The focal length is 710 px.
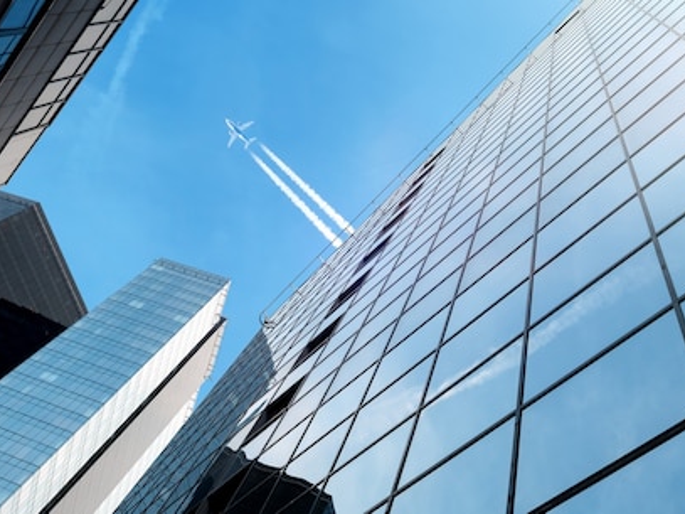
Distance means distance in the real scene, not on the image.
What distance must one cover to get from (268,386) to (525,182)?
40.9ft

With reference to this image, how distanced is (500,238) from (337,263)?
26.0m

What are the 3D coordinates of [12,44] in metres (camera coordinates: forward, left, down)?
(23.37, 10.82, -6.95)

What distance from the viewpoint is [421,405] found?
38.7 ft

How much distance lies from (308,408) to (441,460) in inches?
331

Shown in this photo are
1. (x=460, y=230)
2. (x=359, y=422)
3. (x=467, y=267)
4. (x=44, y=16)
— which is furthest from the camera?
(x=44, y=16)

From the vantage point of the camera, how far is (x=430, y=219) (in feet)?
84.8

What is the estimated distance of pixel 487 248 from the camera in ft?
52.4

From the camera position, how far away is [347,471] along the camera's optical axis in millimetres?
12288

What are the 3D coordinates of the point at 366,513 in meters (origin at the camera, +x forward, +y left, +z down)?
(10.54, -0.35, 3.80)

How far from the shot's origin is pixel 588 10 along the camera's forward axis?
38265 mm

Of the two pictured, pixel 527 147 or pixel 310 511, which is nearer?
pixel 310 511

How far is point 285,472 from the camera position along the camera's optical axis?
48.8 feet

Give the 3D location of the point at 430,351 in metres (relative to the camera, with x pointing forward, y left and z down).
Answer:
(13.67, -1.69, 1.82)

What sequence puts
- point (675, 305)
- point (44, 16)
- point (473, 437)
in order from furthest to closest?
point (44, 16) > point (473, 437) > point (675, 305)

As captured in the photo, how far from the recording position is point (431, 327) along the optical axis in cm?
1484

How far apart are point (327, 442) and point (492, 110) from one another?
27198 millimetres

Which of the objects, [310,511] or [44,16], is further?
[44,16]

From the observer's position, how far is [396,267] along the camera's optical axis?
23.7 metres

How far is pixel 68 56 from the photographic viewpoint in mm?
28539

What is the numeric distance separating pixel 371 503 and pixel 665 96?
948cm

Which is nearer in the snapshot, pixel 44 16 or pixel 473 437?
pixel 473 437

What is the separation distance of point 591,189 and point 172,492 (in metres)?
18.0
